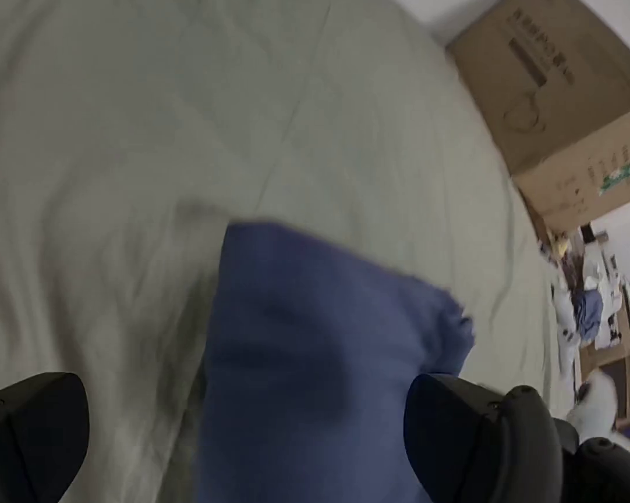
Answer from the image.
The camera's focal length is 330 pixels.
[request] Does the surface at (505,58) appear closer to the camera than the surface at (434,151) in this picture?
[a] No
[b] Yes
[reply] a
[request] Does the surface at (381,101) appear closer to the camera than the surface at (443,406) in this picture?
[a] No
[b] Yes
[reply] a
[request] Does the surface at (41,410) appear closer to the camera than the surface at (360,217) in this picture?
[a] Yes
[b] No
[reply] a
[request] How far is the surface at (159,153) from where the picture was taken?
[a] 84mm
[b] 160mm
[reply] b
